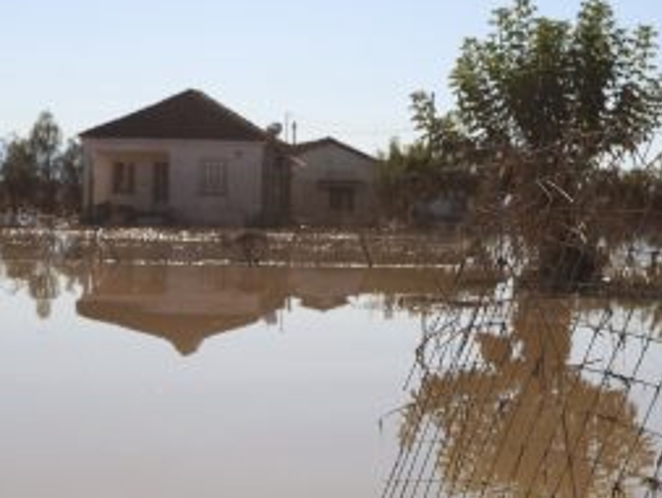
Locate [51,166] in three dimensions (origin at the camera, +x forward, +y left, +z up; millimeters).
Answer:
(47366, 10276, 3021)

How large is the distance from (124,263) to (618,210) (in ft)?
70.0

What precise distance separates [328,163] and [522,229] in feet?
130

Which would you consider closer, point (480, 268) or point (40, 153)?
point (480, 268)

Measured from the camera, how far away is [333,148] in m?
45.3

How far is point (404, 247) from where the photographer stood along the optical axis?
1258 inches

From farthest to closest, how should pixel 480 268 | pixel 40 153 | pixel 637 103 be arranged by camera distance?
pixel 40 153
pixel 637 103
pixel 480 268

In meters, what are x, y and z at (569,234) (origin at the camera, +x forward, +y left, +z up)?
(5.57, -1.01, 0.06)

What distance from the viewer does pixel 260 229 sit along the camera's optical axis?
37.4m

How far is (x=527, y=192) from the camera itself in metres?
5.68

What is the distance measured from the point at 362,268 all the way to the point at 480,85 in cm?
456

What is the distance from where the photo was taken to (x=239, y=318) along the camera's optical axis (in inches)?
680

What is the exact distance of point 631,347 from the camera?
14.7 m

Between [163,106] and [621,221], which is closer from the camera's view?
[621,221]

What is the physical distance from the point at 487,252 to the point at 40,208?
39.6m

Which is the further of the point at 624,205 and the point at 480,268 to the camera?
the point at 480,268

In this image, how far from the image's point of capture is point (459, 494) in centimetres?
801

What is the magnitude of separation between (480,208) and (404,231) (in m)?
30.0

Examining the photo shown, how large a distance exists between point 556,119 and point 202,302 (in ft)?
32.4

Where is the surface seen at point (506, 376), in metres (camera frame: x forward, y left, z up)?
(11.77, -1.59, -1.15)

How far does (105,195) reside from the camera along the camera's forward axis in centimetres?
4096

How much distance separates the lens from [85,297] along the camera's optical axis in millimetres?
19433

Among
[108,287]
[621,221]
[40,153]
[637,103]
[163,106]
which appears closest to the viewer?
[621,221]
